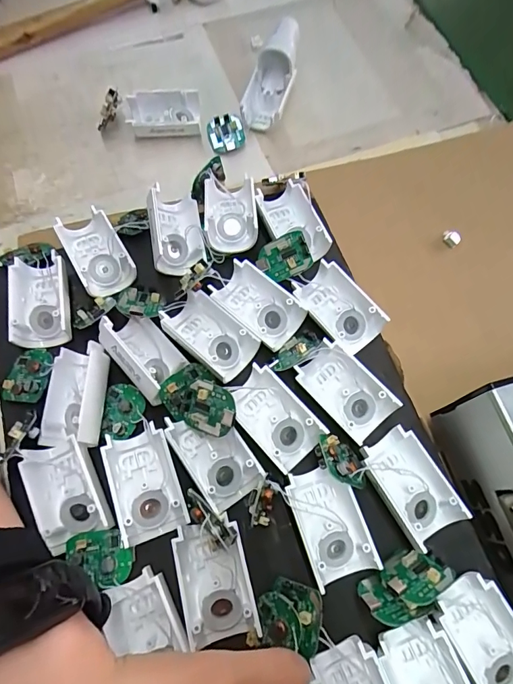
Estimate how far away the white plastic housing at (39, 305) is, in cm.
27.2
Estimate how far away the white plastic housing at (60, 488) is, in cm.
22.9
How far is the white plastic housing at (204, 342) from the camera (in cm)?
26.3
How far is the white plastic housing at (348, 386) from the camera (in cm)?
25.3
